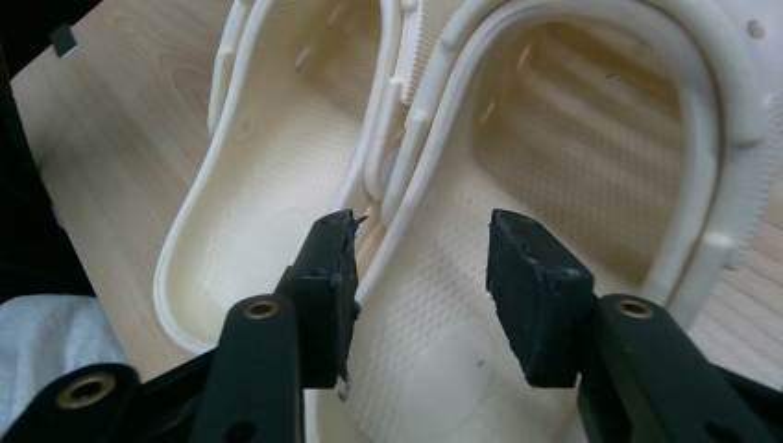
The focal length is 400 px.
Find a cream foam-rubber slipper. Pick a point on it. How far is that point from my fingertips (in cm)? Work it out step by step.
Where the fingertips would meet: at (422, 244), depth ≈ 11.2 cm
Cream foam-rubber slipper: at (597, 124), depth ≈ 18.2 cm
Forward = object depth − fingertip depth = 18.2 − 11.2 = 7.0 cm
Right of the fingertips ≈ 8.5 cm
Down from the fingertips ≈ -5.1 cm
Straight-line distance = √(forward² + right² + down²) = √(7.0² + 8.5² + (-5.1)²) = 12.1 cm
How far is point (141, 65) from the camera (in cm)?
31.8
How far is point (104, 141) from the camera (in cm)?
29.2
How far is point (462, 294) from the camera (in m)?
0.165
